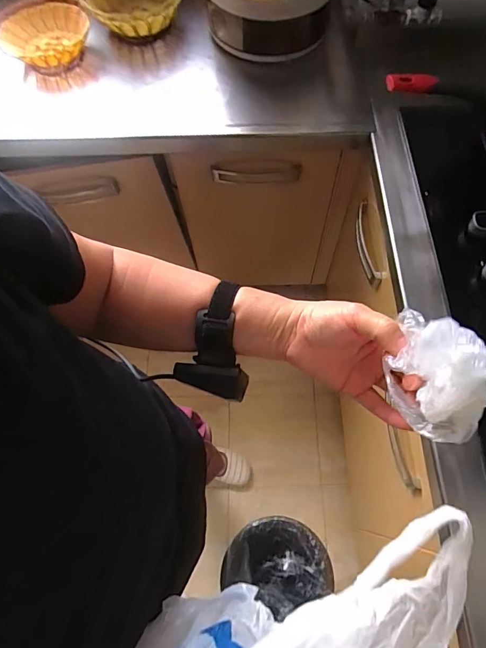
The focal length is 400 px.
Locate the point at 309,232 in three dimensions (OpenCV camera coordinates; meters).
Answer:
(0.179, -0.245, 1.055)

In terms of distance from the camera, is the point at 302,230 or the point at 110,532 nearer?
the point at 110,532

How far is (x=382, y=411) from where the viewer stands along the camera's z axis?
13.89 inches

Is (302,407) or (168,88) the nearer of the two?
(168,88)

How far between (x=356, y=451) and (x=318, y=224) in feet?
2.49

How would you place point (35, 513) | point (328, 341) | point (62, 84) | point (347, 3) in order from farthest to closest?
point (62, 84)
point (347, 3)
point (35, 513)
point (328, 341)

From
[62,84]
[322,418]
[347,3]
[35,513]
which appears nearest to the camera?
[35,513]

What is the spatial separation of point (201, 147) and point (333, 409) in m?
0.95

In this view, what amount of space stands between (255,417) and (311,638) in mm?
1259

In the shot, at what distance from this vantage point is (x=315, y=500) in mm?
1256

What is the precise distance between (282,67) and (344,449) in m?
1.13

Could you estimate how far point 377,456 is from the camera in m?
1.26

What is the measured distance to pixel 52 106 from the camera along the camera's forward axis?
1052 millimetres

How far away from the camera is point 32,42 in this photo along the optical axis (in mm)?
987

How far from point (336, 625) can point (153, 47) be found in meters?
1.16

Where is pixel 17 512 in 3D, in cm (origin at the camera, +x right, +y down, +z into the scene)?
(-25.3, 21.3, 45.5)

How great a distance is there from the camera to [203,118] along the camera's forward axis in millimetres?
962

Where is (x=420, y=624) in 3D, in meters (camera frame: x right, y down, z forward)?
(0.117, 0.197, 0.255)

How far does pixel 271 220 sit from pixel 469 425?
0.84 meters

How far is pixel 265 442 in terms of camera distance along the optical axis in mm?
1413

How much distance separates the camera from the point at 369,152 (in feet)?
2.78

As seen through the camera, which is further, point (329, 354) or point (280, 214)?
point (280, 214)

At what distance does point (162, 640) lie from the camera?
33.1 centimetres
